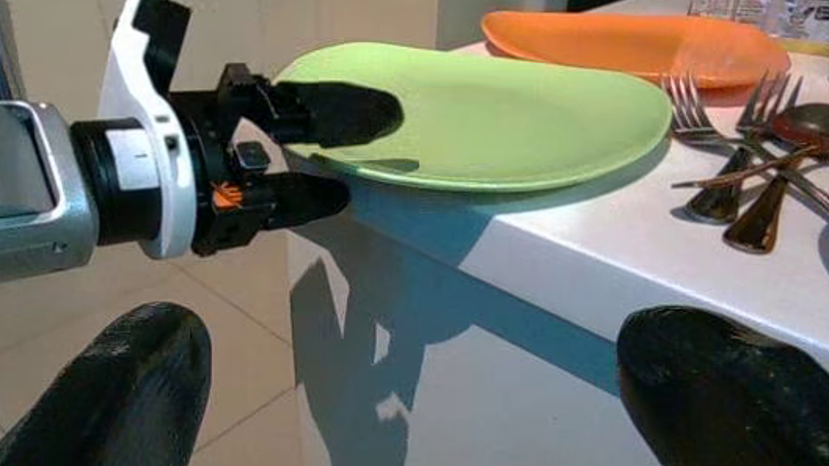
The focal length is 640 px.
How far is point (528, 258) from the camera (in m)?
0.26
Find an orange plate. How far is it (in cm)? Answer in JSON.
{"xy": [726, 54], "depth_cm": 47.0}
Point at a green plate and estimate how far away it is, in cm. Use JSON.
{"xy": [492, 124], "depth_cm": 35.2}
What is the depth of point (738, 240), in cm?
24.1
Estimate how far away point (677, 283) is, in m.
0.22
